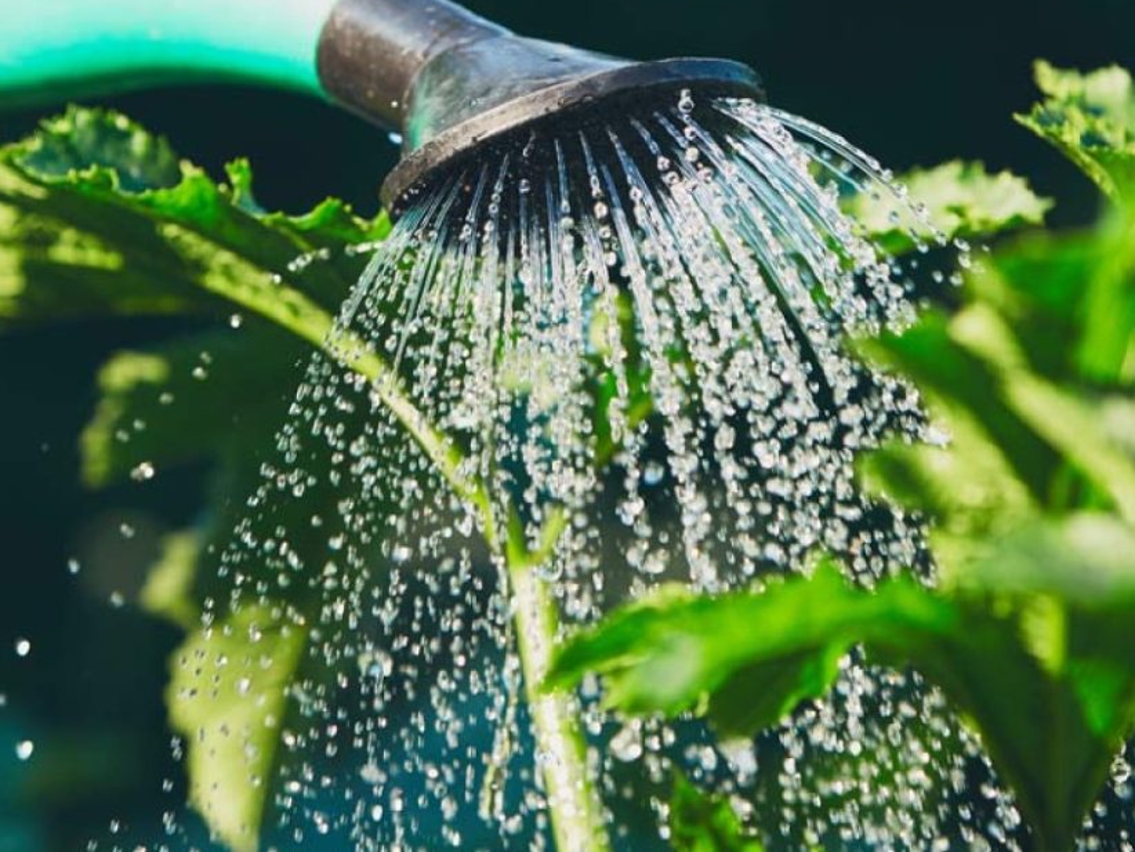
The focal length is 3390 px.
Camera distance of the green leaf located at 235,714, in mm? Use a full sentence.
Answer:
The green leaf located at 235,714 has a depth from the camera of 985 mm.
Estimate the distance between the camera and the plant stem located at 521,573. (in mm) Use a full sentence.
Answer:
The depth at the plant stem located at 521,573 is 813 mm.
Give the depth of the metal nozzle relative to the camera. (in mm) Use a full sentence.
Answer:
In camera coordinates, the metal nozzle has a depth of 718 mm.
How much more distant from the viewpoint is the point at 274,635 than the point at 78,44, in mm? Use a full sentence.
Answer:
How much farther the point at 274,635 is than the point at 78,44 from the camera: 130 mm.
